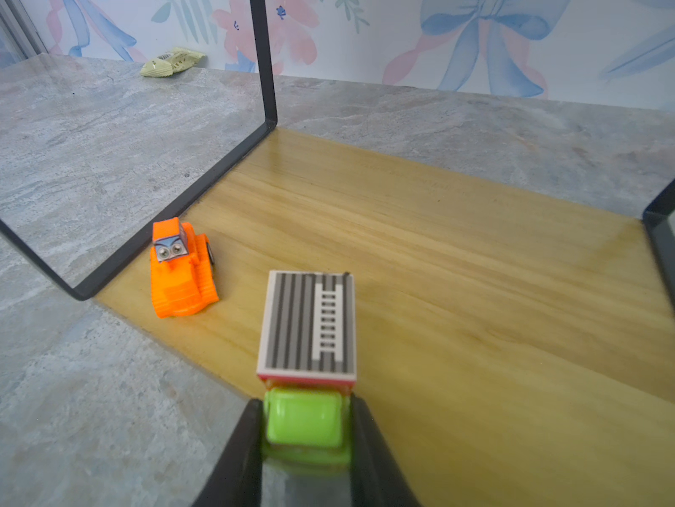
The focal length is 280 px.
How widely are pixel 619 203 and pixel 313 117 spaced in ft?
0.860

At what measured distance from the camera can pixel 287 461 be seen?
0.081 metres

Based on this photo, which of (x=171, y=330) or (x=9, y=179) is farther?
(x=9, y=179)

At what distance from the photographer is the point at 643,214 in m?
0.227

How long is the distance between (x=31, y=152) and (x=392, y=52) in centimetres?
40.9

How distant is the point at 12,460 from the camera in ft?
0.337

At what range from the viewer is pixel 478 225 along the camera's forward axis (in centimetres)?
19.3

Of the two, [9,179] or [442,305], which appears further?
[9,179]

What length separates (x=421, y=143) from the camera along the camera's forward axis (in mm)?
278

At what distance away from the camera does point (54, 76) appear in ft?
1.163

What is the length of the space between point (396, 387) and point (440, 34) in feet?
1.252

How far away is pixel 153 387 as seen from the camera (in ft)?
0.413

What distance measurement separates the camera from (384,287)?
157 millimetres

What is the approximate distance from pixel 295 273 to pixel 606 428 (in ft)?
0.446

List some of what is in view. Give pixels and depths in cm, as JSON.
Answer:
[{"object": "grey-roofed green car", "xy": [308, 329], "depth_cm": 7.8}]

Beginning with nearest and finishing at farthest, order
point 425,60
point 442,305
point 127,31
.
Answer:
1. point 442,305
2. point 425,60
3. point 127,31

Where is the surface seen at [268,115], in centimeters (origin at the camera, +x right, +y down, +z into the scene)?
(-6.6, -11.9, 25.8)

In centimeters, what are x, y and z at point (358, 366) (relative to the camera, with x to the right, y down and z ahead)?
(0.8, 4.7, 13.0)
